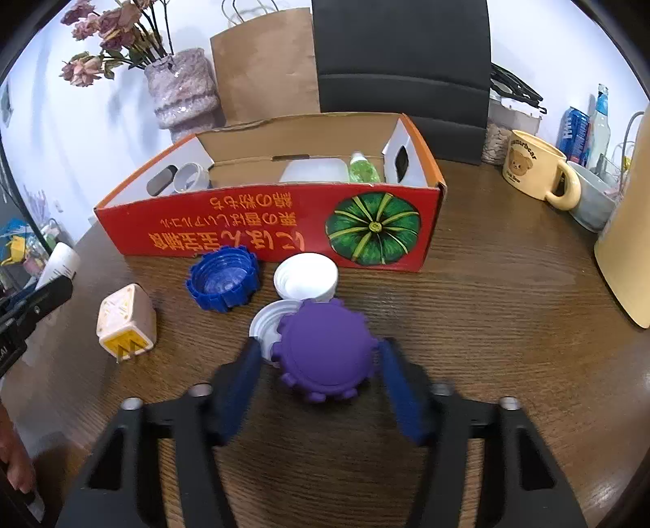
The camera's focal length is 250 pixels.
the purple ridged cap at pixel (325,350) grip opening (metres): 0.05
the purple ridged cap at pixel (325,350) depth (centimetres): 11
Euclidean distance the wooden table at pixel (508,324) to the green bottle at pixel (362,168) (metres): 0.19
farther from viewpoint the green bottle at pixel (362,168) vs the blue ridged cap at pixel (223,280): green bottle
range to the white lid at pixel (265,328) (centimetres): 14
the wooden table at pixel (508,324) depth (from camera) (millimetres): 132
